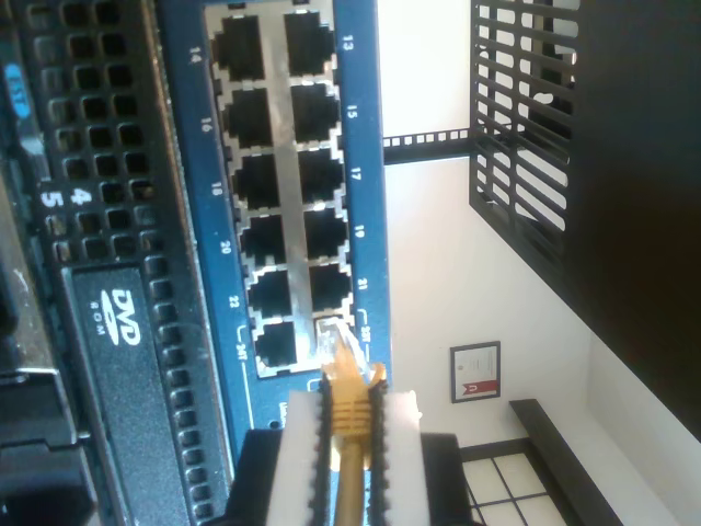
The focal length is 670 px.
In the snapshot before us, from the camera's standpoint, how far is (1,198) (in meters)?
0.129

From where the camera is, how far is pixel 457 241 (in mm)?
4325

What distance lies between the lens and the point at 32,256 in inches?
5.35

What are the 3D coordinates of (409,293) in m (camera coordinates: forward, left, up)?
(4.461, -0.337, -0.219)

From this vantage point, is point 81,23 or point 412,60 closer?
point 81,23

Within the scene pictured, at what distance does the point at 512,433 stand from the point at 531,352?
0.619 m

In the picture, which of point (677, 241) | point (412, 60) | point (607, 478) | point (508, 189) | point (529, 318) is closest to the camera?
point (677, 241)

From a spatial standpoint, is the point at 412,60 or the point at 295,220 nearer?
the point at 295,220

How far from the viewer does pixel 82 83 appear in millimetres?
126

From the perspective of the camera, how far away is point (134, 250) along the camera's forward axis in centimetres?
13.9

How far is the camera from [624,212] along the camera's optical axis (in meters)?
0.352

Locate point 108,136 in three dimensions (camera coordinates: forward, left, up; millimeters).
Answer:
(130, 48, 24)

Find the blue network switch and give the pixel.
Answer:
(356, 164)

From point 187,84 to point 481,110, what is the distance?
0.471 m

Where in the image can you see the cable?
(352, 481)

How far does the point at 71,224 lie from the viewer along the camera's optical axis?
0.135m

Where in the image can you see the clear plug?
[342,347]

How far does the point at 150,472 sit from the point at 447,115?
299.5 centimetres

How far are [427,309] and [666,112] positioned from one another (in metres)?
4.275

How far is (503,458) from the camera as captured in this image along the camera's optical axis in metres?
4.616
